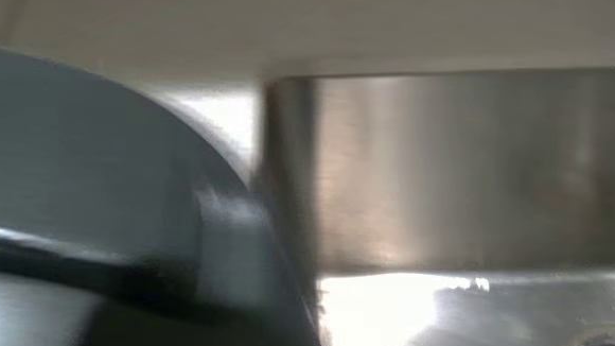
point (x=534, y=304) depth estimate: 51.4 centimeters
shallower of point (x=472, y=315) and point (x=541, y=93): point (x=541, y=93)
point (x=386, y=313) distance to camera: 52.7 centimeters
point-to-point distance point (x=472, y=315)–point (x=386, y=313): 6.6 centimeters
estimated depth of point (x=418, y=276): 54.1 centimeters
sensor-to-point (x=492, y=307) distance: 51.4 centimeters
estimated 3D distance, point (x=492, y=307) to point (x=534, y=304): 3.3 centimeters
